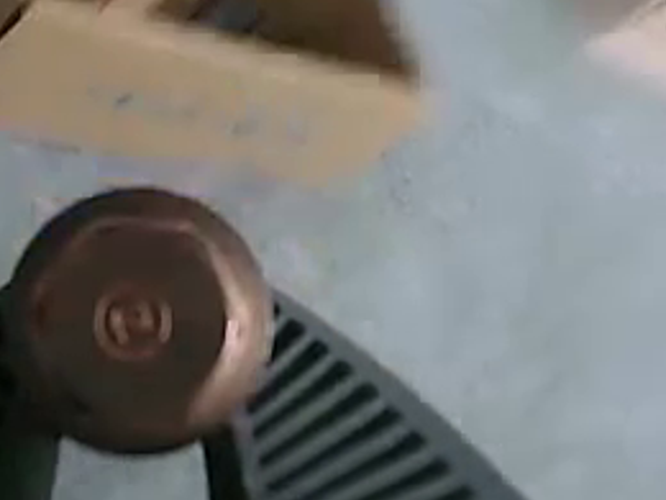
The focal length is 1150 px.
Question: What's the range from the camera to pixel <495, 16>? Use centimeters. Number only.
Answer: 57.1

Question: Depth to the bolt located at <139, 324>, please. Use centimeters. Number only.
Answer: 10.1

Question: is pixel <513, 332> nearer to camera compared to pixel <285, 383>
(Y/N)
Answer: N

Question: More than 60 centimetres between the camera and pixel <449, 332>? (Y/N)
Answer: N

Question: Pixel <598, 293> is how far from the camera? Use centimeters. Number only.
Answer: 49.4

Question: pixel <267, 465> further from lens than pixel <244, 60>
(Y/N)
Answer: N

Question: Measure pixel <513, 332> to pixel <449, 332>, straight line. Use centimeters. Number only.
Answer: 3.9

